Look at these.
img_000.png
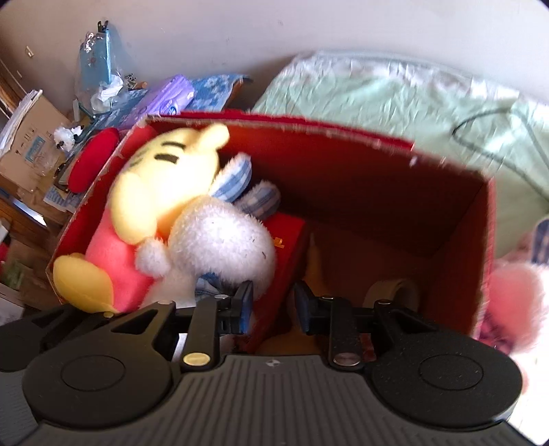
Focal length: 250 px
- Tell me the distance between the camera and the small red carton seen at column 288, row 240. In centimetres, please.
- 20.5 cm.
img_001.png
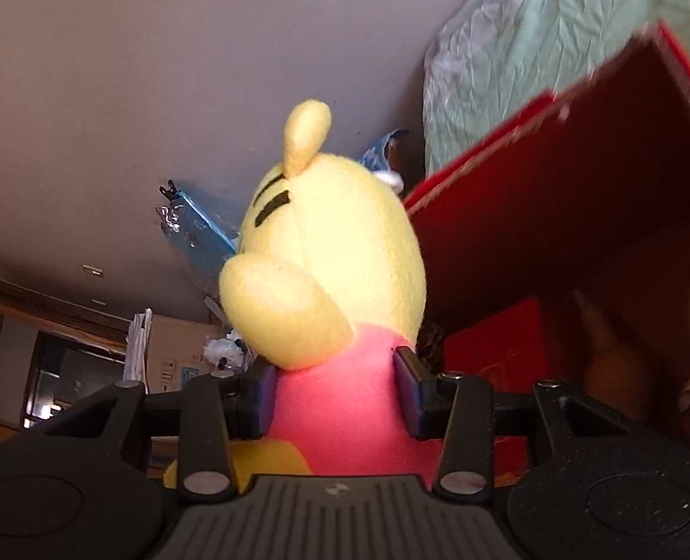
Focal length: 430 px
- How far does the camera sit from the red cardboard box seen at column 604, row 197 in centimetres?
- 16.2 cm.
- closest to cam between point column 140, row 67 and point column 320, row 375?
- Point column 320, row 375.
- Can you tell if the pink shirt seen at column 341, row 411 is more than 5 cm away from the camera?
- Yes.
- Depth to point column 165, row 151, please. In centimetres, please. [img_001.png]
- 79.0 cm.
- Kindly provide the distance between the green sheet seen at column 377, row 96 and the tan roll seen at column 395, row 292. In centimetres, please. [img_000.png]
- 29.7 cm.
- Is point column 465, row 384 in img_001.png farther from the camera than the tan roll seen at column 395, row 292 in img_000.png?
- No.
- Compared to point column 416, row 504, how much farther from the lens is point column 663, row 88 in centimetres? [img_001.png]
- 4.9 cm.
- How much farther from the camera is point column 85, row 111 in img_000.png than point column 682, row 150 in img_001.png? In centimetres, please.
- 49.3 cm.
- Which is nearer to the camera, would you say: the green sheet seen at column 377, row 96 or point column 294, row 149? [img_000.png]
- Point column 294, row 149.
